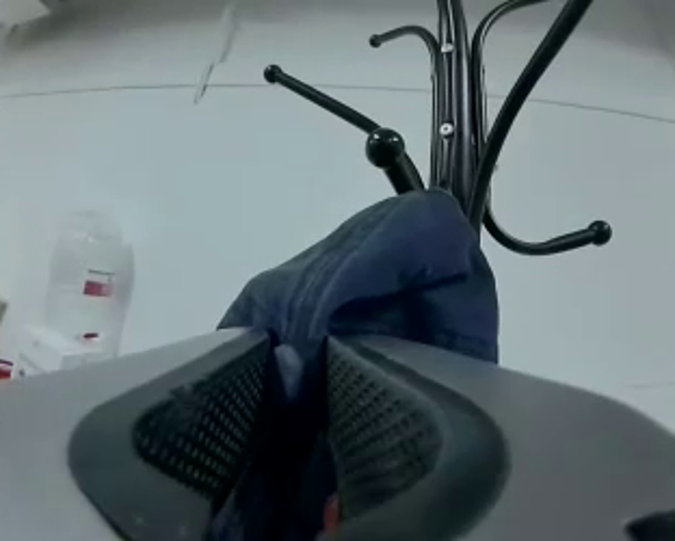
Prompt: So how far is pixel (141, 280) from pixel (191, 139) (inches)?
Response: 28.7

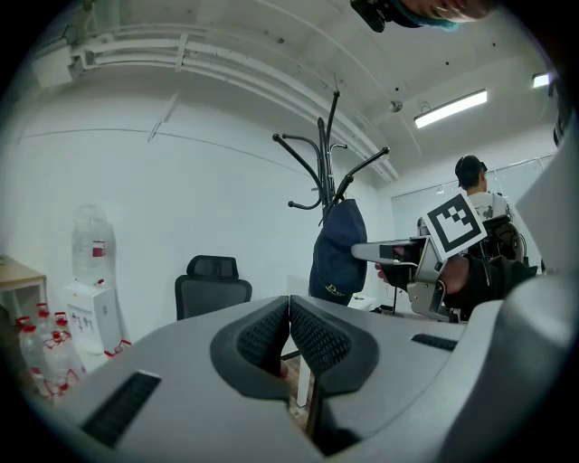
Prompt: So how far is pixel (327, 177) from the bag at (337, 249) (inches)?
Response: 10.3

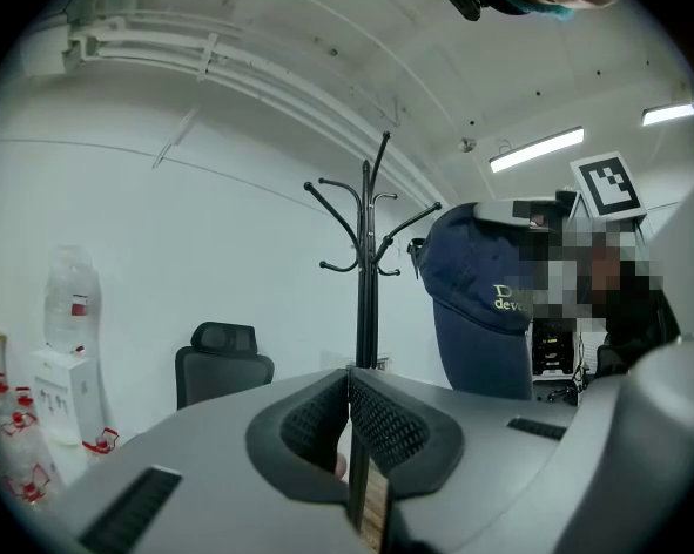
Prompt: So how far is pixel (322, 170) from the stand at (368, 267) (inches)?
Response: 71.6

